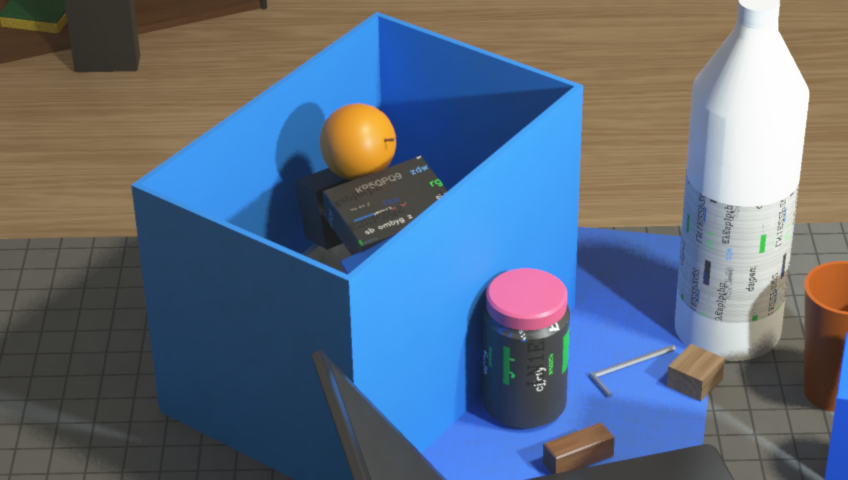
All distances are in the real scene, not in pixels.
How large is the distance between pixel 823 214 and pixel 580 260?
4.411 feet

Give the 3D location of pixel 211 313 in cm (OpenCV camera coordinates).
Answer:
(-15.7, 5.4, 149.9)

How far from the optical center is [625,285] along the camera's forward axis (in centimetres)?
173.0

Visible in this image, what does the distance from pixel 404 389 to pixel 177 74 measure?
1.94 m

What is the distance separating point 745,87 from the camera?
1507 millimetres

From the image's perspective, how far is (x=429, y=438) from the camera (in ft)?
5.14

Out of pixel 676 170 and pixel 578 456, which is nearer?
pixel 578 456

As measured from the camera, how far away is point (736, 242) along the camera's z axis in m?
1.58

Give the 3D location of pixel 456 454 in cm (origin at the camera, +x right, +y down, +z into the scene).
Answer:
(2.5, 16.6, 156.4)

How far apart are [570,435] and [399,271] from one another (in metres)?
0.21

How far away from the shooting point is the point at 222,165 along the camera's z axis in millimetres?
1557

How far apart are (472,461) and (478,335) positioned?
0.321ft

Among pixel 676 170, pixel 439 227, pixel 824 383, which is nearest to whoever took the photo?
pixel 439 227

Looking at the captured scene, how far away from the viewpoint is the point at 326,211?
1.57 metres

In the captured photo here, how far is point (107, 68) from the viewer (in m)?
3.37

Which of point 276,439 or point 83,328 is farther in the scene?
point 83,328

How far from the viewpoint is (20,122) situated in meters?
3.25
